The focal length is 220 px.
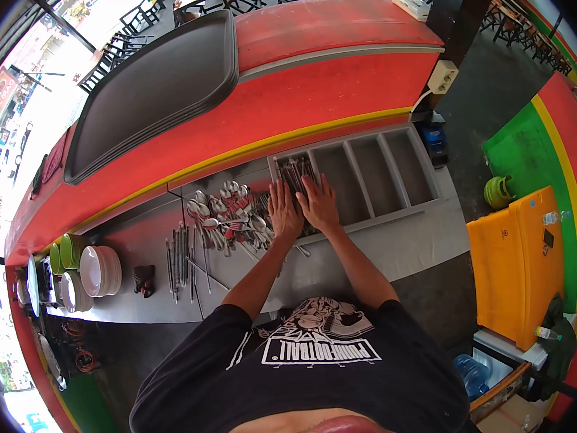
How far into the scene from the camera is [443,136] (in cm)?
58.4

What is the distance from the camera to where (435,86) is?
0.433 meters

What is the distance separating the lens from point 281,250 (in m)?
0.526

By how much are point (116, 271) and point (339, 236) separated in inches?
35.96

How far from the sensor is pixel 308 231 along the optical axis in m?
0.611

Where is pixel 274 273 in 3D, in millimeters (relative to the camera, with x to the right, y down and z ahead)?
(-33, 130, 493)

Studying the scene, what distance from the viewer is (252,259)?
0.709m

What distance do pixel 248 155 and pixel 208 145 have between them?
130 millimetres

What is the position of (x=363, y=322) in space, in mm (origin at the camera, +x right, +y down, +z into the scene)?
(146, 205, 377)

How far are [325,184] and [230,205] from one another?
0.309 m

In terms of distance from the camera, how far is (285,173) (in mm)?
646

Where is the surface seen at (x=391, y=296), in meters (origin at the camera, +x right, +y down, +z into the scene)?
(0.212, 0.164, 0.399)

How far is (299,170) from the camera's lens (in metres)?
0.647

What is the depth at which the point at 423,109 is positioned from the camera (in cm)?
59.6

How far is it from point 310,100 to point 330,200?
0.272 meters

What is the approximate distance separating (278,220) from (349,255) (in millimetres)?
207

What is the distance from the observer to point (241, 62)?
0.363 meters
